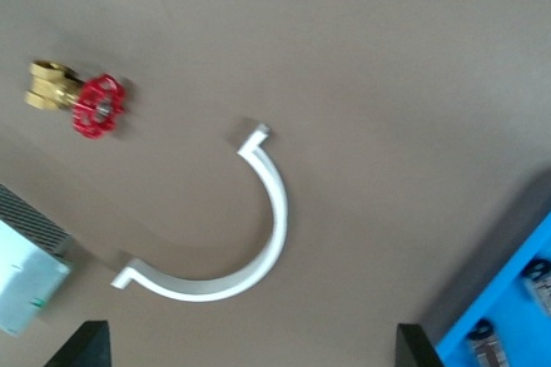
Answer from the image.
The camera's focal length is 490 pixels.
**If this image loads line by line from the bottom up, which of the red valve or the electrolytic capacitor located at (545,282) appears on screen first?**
The electrolytic capacitor

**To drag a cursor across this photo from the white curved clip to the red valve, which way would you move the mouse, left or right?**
Left

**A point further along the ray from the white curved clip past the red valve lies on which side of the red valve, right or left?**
Left

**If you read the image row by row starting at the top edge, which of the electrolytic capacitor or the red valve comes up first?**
The red valve

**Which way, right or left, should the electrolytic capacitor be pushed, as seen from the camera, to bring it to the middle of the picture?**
Left

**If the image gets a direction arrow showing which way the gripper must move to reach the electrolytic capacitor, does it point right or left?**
Right

